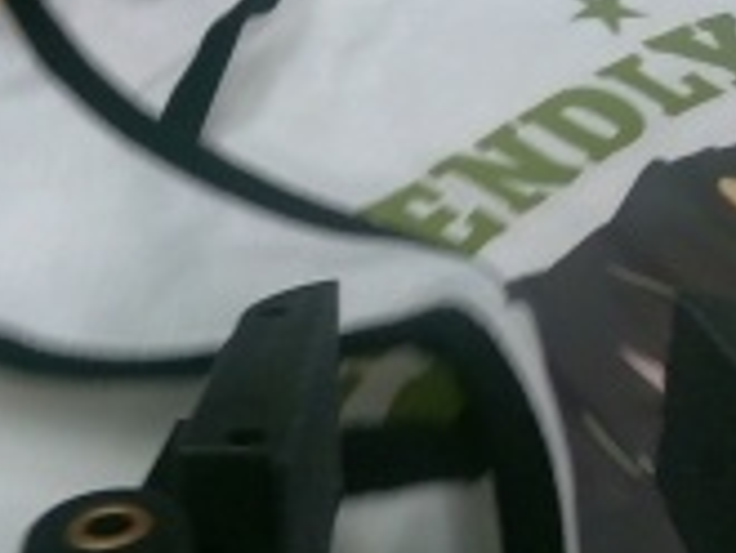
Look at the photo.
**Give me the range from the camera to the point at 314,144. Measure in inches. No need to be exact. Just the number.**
8

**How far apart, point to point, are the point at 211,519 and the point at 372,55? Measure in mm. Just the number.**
171

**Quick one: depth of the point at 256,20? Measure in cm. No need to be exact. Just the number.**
23

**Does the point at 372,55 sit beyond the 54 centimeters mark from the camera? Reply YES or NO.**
NO.

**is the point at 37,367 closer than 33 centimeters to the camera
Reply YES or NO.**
YES.

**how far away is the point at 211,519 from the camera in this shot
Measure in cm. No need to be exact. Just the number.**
7

